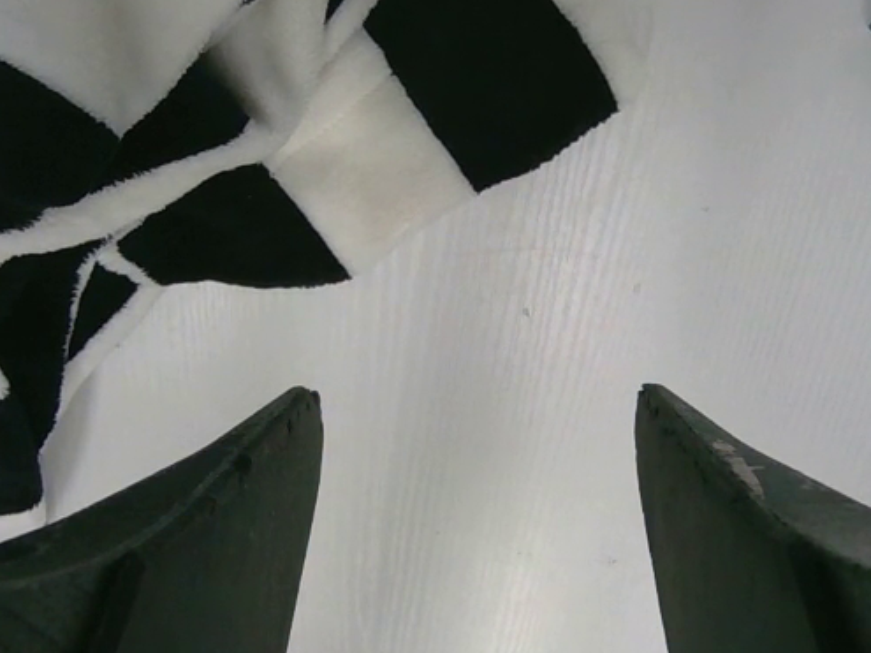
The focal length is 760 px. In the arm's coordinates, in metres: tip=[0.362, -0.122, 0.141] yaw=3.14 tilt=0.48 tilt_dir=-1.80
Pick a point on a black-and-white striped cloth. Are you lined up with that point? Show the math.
Black-and-white striped cloth: pixel (102, 92)
Spot straight below the gripper: (437, 218)
Offset right in the picture ≈ -0.073 m
Offset up in the picture ≈ 0.056 m
Picture right, in the arm's axes = (cos(yaw), sin(yaw)) = (cos(3.14), sin(3.14)) = (-1.000, 0.002)
Picture up, in the arm's axes = (-sin(yaw), cos(yaw)) = (-0.002, -1.000)
Move = offset right × picture right + offset up × picture up = -0.073 × (-1.000, 0.002) + 0.056 × (-0.002, -1.000) = (0.073, -0.056) m
Goal = tip + move = (0.362, -0.122) + (0.073, -0.056) = (0.435, -0.178) m
Length of the move = √(0.073² + (-0.056)²) = 0.092 m
Lined up (within 0.02 m)? 0.092 ≥ 0.02, so no
